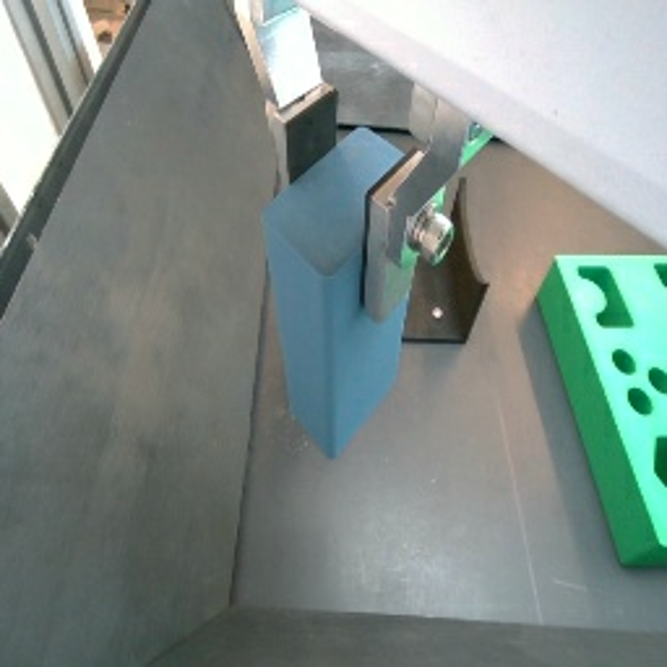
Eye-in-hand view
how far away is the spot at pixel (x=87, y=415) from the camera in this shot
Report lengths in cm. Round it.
Roughly 28cm.

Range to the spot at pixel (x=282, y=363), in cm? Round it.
Roughly 43cm.

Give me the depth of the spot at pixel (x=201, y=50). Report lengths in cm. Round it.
Roughly 51cm.

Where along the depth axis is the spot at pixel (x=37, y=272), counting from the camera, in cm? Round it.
Roughly 28cm.

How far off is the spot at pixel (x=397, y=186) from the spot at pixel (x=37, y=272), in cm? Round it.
Roughly 28cm.

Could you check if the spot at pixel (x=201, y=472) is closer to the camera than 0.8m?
Yep.

